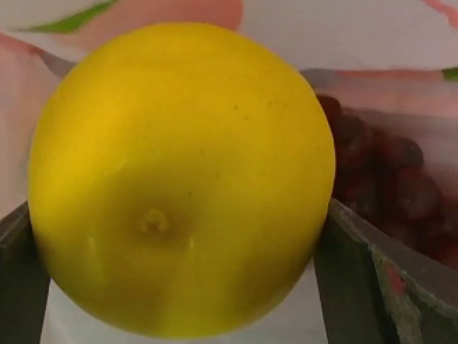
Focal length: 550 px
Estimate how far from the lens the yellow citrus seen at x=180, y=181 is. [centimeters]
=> 11.3 cm
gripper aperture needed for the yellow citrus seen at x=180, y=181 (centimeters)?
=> 7.0 cm
